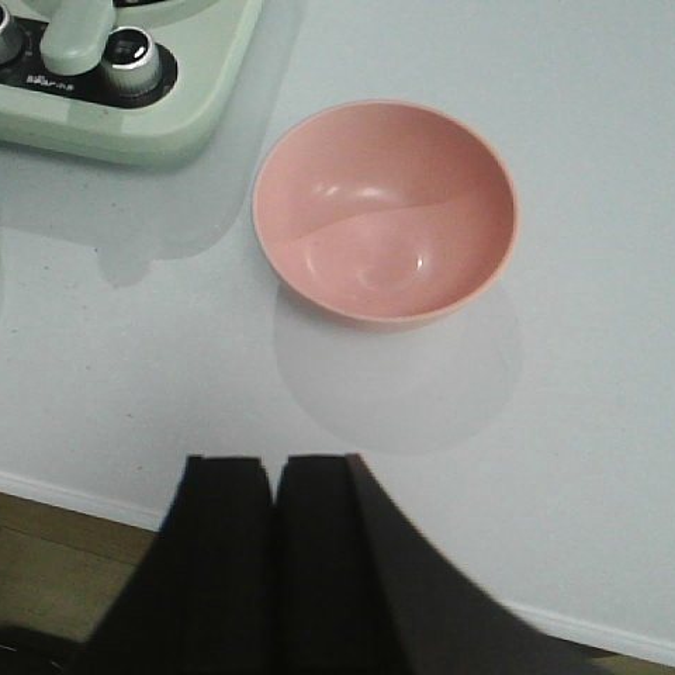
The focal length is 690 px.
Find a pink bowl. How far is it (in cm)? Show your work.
Location: (386, 204)
Opposite edges: (269, 154), (500, 269)
Span in pixels = sqrt((500 - 269)**2 + (269 - 154)**2) = 258 px
Actual span ~ 13.6 cm
Depth = focal length * actual span / span in pixels = 690 * 13.6 / 258 = 36.4 cm
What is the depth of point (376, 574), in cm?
7.7
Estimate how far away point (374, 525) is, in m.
0.087
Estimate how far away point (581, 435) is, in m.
0.359
